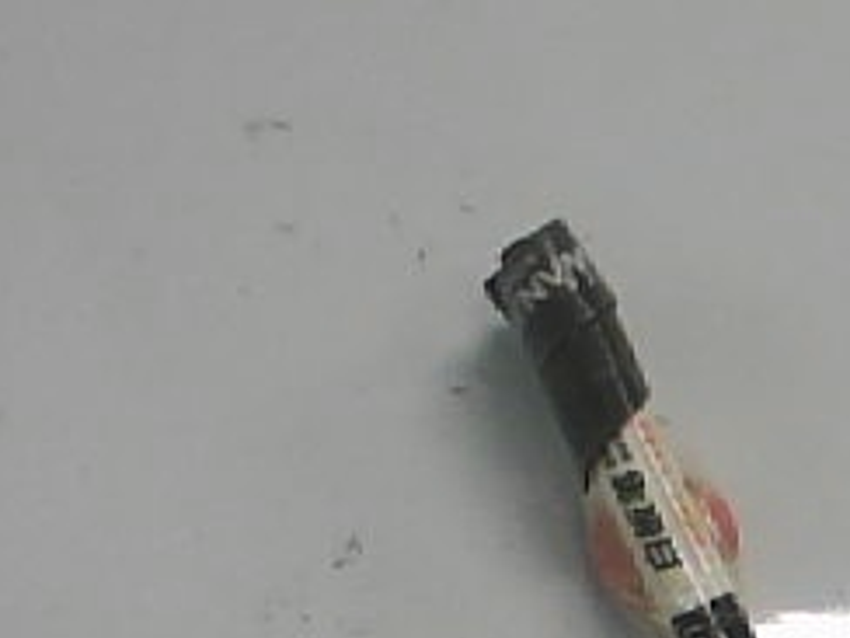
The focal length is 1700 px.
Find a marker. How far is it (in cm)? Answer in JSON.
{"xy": [552, 294], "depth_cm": 32.7}
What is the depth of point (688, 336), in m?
0.358
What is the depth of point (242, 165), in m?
0.359
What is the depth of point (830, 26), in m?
0.365
